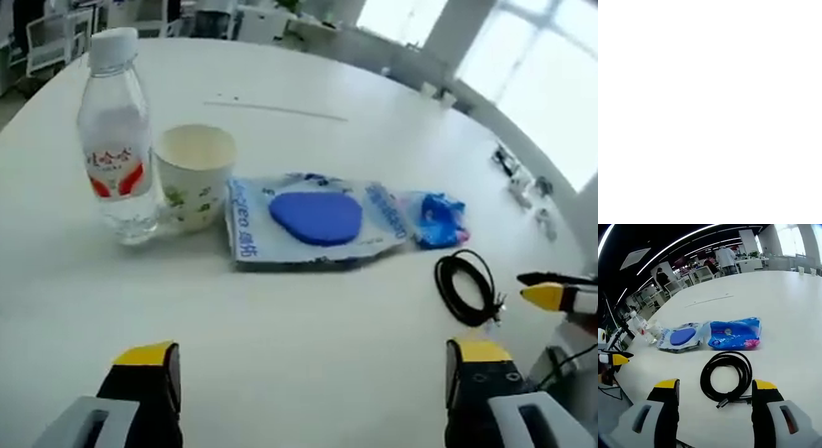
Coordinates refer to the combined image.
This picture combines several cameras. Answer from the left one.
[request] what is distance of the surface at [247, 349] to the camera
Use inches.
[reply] 7.2in
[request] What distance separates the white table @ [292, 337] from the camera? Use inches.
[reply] 7.9in
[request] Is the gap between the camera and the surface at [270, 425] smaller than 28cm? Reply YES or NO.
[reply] YES
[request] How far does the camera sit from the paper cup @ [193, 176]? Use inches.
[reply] 7.1in
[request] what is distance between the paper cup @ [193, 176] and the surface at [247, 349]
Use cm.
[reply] 13.7cm
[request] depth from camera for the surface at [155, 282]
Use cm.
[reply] 19.3cm
